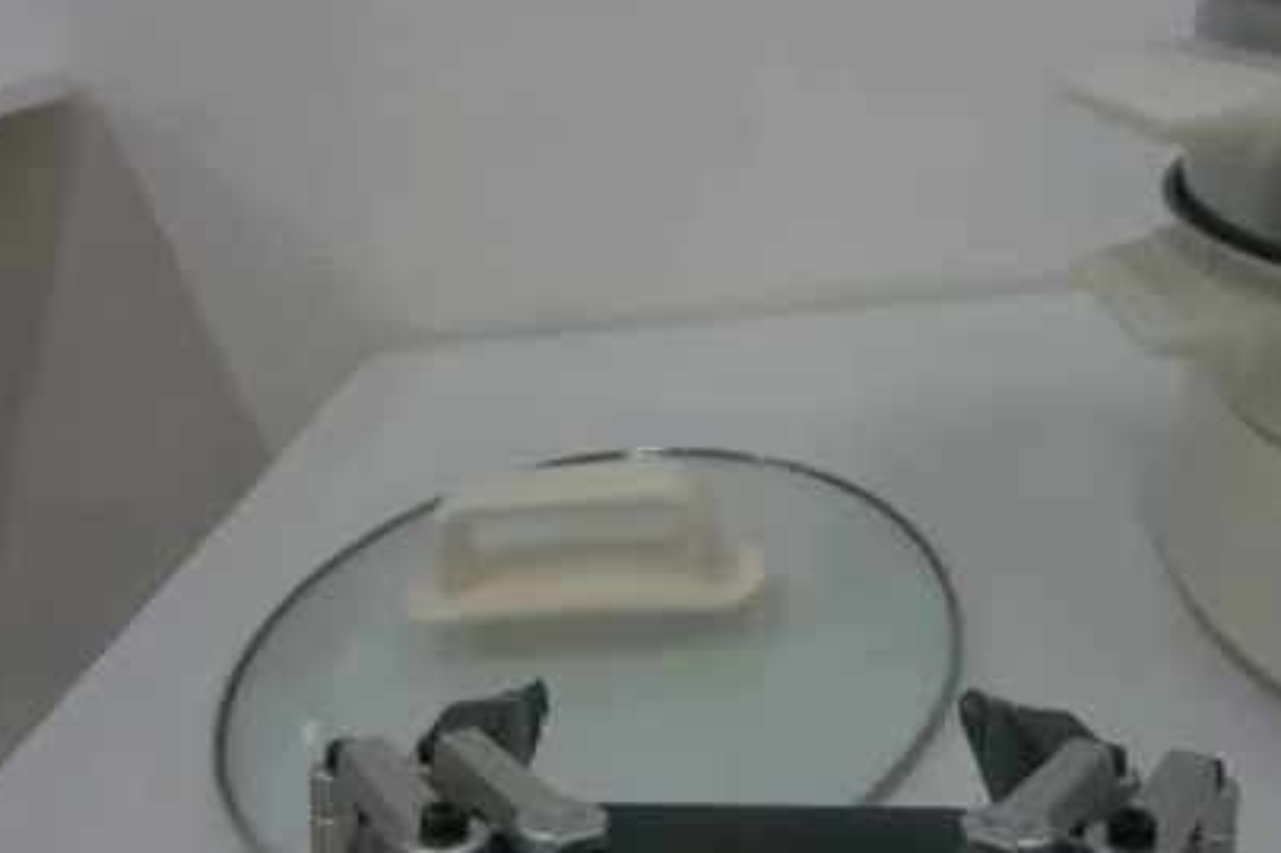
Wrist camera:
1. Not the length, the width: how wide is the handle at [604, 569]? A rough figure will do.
A grasp on the handle at [604, 569] requires a jaw opening of about 57 mm.
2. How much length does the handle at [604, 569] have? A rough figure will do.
The estimate for the length of the handle at [604, 569] is 114 mm.
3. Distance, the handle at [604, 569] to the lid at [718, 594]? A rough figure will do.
The handle at [604, 569] and the lid at [718, 594] sit about 48 mm from each other.
